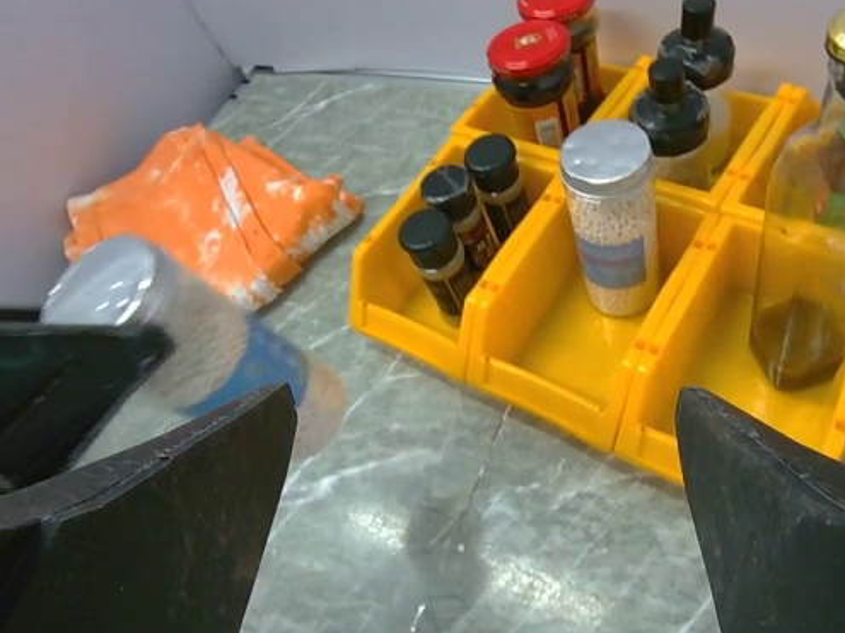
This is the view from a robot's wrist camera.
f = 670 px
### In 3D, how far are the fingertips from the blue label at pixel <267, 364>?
20.7 centimeters

